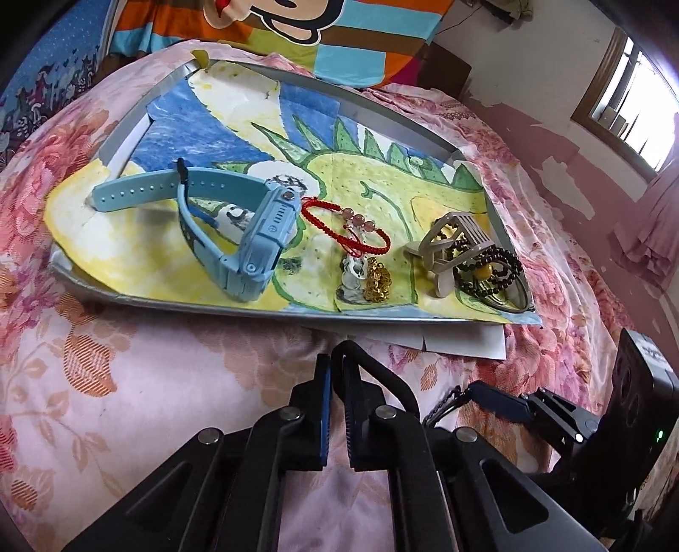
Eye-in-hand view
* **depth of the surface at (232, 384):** 4.1 in
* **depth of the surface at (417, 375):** 6.2 in
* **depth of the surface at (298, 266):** 5.8 in
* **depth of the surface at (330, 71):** 28.5 in
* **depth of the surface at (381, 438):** 2.7 in
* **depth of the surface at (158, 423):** 3.1 in
